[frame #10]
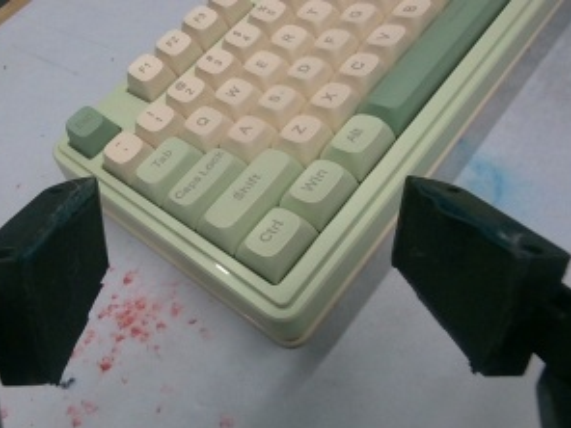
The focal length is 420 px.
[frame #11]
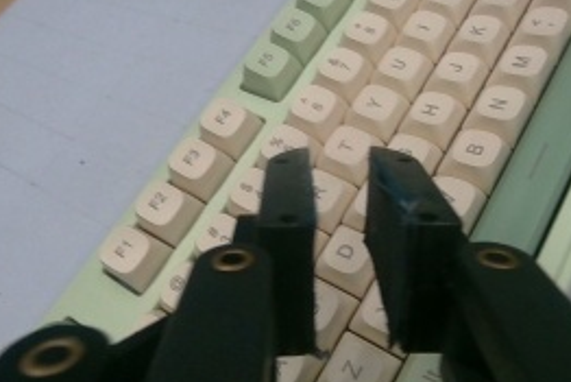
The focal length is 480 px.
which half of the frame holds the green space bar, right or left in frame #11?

right

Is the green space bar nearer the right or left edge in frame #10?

right

